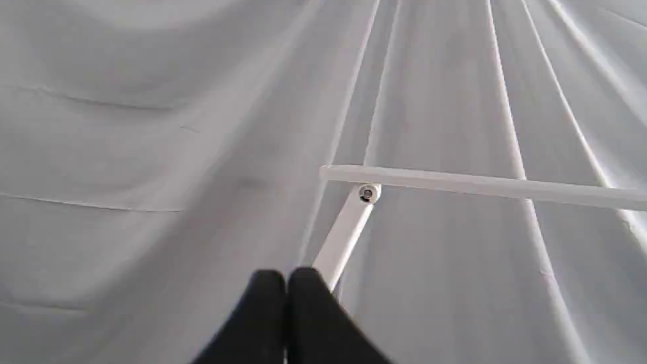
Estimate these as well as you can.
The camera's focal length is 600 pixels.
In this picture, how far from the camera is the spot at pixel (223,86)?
1.4 m
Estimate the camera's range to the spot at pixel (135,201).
1.4 m
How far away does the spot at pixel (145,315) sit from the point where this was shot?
1.5 m
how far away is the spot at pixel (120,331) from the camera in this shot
1.5 m
